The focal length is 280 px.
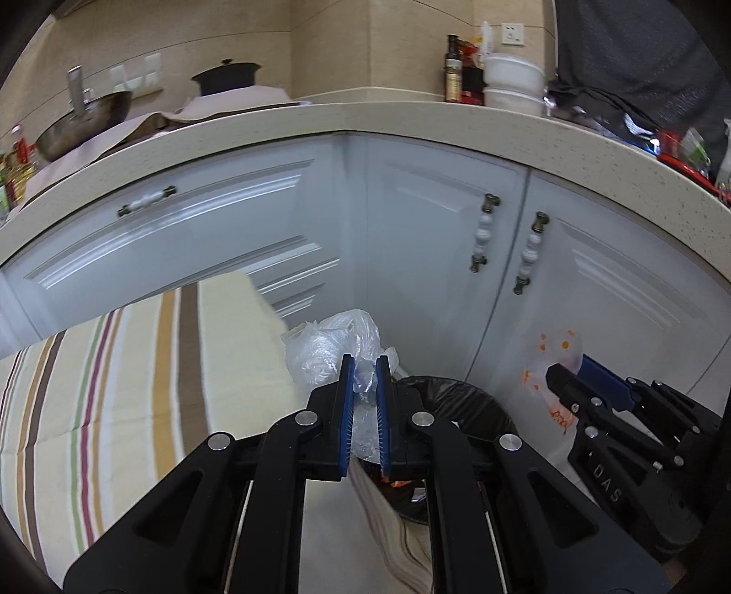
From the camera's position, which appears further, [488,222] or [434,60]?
[434,60]

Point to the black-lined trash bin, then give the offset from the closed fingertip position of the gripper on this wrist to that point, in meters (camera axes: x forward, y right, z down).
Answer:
[471,406], offset (0.340, 0.194, 0.171)

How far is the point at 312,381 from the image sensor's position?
130 millimetres

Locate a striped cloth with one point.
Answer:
(113, 388)

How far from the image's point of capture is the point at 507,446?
0.06 m

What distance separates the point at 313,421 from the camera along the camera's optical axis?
0.08m

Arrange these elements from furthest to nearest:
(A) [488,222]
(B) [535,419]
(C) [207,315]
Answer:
(B) [535,419], (A) [488,222], (C) [207,315]

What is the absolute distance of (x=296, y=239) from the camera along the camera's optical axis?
613 millimetres

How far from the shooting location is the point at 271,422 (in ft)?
0.65

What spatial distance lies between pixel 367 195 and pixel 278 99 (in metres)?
0.32

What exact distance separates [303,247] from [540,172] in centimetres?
51.1

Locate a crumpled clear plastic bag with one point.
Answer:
(326, 347)

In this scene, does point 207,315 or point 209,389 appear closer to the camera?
point 209,389

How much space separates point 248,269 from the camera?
0.57m

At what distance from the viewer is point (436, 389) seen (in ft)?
1.62

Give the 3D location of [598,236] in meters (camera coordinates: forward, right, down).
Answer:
(0.239, 0.268, -0.068)

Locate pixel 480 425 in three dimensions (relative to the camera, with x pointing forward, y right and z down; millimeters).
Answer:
(454, 211, 241)

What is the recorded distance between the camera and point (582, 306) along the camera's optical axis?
0.936 ft

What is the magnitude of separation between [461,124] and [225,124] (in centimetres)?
37.3

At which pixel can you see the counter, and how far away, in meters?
(411, 123), 0.370 meters

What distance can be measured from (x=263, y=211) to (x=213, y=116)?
22.5 cm
